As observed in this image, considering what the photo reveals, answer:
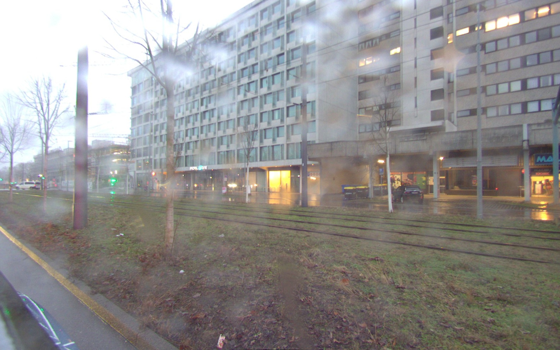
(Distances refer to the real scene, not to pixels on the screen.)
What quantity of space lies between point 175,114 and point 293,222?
62902 mm

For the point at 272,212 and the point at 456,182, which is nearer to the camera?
the point at 272,212

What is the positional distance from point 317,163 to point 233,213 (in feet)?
93.4

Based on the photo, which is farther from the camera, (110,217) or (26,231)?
(110,217)

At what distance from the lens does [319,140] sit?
4083cm

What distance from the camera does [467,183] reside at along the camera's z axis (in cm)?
4471

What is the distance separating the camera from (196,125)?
61.2m

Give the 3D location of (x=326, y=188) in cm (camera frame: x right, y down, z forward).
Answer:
(733, 197, 4162)

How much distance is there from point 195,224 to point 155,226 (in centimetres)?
126

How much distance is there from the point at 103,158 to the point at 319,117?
30.8 metres

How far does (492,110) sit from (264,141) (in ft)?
104

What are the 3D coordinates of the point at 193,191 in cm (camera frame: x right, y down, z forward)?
(-1845, 381, 6504)

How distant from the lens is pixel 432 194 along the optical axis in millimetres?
37201

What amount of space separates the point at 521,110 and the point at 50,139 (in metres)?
46.2

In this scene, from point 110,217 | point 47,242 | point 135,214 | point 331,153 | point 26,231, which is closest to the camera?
point 47,242

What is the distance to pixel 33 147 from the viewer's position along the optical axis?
19.7 meters

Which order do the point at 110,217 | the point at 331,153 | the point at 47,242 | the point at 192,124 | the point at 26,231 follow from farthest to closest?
the point at 192,124, the point at 331,153, the point at 110,217, the point at 26,231, the point at 47,242

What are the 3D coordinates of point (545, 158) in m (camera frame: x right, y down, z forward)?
(23.72, -1.36, 25.58)

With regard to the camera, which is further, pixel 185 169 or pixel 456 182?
pixel 185 169

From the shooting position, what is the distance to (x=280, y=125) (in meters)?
45.5

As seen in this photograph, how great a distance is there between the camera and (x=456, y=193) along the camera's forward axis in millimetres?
34651

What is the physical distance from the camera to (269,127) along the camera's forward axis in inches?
1847

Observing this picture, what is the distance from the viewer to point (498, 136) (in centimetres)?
2646
